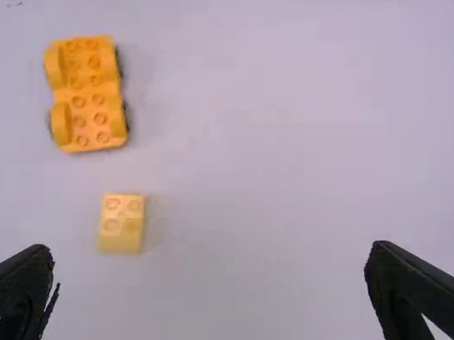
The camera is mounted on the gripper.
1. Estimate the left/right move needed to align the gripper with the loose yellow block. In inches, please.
2.7 inches left
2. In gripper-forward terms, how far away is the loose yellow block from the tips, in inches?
5.1 inches
